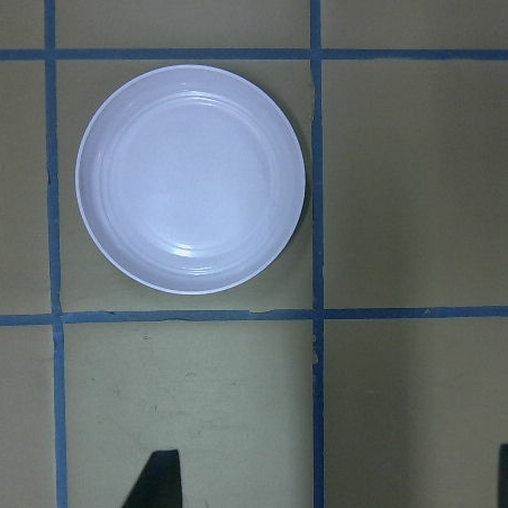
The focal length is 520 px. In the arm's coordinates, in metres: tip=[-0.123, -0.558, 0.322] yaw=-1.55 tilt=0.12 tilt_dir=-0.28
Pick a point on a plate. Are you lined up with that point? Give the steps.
Plate: at (192, 174)
Where the gripper would land: (300, 334)
Gap right in the picture ≈ -0.096 m
Gap up in the picture ≈ 0.149 m
Picture right, in the arm's axes = (cos(yaw), sin(yaw)) = (cos(-1.55), sin(-1.55)) = (0.021, -1.000)
Picture up, in the arm's axes = (-sin(yaw), cos(yaw)) = (1.000, 0.021)
Move = gap right × picture right + gap up × picture up = -0.096 × (0.021, -1.000) + 0.149 × (1.000, 0.021) = (0.147, 0.099) m
Goal = tip + move = (-0.123, -0.558) + (0.147, 0.099) = (0.024, -0.459) m
Length of the move = √(0.147² + 0.099²) = 0.177 m
Lined up (within 0.02 m)? 0.177 ≥ 0.02, so no
